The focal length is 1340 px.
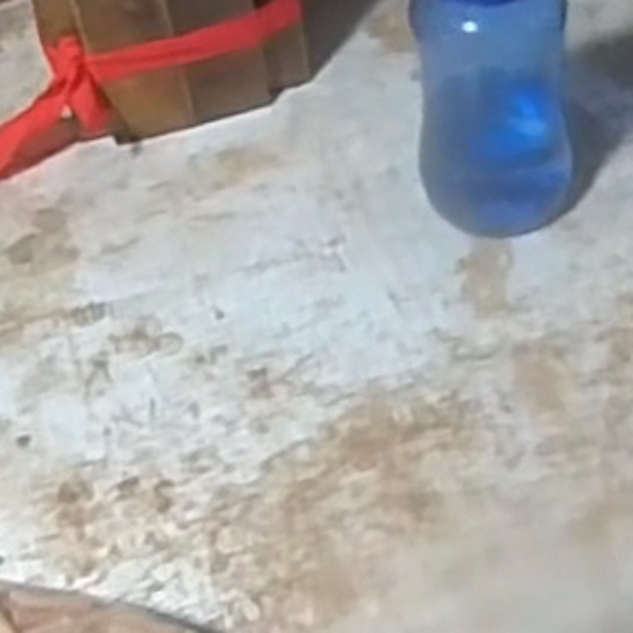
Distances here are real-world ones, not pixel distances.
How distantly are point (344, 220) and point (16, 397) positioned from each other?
274 millimetres

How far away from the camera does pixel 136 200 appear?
3.450 feet

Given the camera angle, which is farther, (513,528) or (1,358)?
(1,358)

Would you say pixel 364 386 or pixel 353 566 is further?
pixel 364 386

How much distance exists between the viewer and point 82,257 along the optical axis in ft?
3.343

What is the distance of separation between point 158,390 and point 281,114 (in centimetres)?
29.2

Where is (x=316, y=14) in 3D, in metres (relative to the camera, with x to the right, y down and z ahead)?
(0.000, -0.301, 1.322)

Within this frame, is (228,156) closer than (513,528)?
No

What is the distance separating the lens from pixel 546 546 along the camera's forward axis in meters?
0.813

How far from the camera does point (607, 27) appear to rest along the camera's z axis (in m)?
1.105

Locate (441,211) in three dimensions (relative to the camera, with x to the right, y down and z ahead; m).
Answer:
(0.093, -0.078, 0.993)

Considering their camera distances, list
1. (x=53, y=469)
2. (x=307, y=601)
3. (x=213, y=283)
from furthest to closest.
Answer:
1. (x=213, y=283)
2. (x=53, y=469)
3. (x=307, y=601)

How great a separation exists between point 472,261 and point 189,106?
0.892 ft

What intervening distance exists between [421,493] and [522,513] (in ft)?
0.213

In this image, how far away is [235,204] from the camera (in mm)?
1039

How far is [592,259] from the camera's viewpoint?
0.944 metres

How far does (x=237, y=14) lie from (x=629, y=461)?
1.472 ft

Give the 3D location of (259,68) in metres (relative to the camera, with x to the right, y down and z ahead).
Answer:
(-0.045, -0.196, 1.056)

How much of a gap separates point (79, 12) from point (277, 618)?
0.467 meters

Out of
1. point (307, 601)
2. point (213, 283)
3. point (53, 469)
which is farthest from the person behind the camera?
point (213, 283)

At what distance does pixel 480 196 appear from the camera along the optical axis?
0.966 m

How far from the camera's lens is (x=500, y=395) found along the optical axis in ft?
2.910

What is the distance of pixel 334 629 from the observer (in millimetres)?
802
